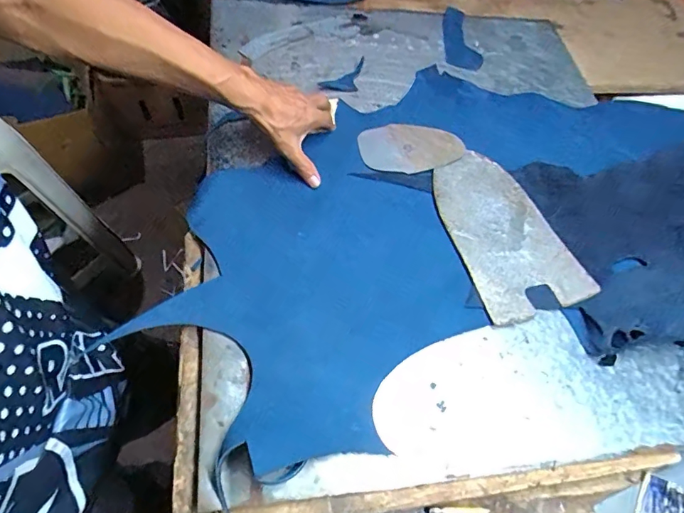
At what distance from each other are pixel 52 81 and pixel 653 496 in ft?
6.148

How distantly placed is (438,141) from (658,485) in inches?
18.80

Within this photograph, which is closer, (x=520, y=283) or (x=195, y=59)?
(x=195, y=59)

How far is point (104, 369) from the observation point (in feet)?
1.765

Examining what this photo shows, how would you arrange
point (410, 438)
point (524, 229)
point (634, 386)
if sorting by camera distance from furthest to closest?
point (524, 229) → point (634, 386) → point (410, 438)

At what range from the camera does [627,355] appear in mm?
526

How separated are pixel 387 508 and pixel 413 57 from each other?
0.659 m

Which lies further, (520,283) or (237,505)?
(520,283)

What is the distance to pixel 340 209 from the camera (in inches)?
22.71

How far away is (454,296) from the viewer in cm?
52.8

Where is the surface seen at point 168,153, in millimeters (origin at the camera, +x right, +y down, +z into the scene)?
(-661, -393, 1756)

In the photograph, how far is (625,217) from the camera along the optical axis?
1.996ft

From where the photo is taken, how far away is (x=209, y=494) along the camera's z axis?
1.251 ft

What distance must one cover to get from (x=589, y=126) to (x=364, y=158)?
39.1 cm

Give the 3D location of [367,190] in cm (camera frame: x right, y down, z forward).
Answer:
(3.3, -8.5, 59.3)

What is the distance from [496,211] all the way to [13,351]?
531mm

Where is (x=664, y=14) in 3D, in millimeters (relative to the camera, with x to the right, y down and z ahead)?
(583, -438, 831)

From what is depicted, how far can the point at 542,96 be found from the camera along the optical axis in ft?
2.516

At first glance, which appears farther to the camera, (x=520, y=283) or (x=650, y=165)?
(x=650, y=165)

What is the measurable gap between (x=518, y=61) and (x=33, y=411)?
0.827 m

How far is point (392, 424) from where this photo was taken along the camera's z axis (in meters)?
0.445

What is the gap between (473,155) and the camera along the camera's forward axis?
2.112 feet

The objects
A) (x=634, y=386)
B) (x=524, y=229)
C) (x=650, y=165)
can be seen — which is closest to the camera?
(x=634, y=386)
